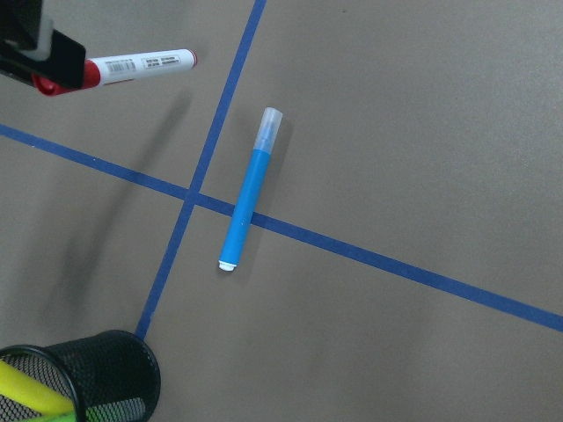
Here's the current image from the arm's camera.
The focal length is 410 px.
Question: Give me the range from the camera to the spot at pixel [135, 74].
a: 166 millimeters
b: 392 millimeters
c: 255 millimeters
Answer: c

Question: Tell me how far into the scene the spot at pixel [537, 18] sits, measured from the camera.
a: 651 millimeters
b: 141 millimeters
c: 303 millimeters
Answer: c

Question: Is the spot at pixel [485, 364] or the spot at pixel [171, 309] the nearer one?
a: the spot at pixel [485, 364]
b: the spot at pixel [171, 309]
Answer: a

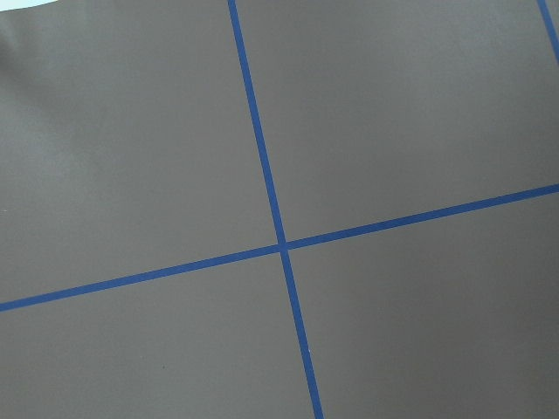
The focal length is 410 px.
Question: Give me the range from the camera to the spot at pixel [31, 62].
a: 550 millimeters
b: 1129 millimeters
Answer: a

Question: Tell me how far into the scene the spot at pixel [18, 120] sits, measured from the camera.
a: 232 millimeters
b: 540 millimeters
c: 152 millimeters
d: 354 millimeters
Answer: b

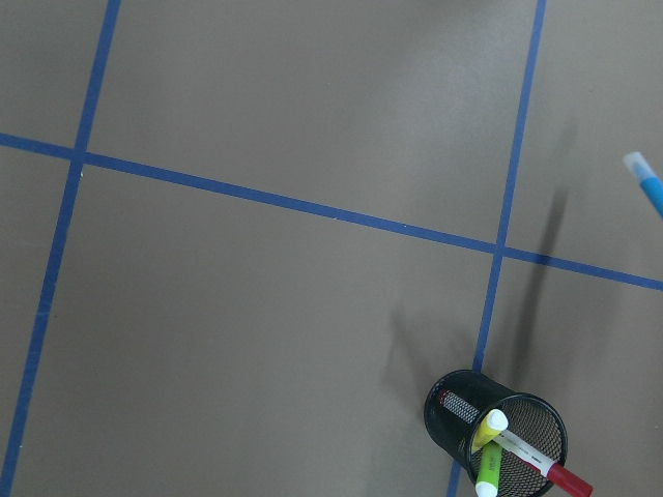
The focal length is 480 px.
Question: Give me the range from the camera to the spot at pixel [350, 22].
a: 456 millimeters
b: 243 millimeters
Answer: a

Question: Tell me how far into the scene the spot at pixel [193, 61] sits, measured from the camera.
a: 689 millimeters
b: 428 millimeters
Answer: b

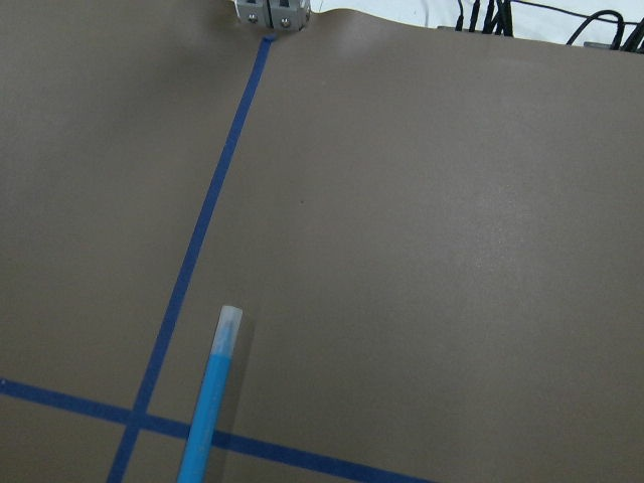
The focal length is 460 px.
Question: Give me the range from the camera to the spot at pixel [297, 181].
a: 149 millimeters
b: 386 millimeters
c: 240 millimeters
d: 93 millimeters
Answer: b

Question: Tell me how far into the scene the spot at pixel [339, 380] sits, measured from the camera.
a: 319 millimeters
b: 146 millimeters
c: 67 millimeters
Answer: a

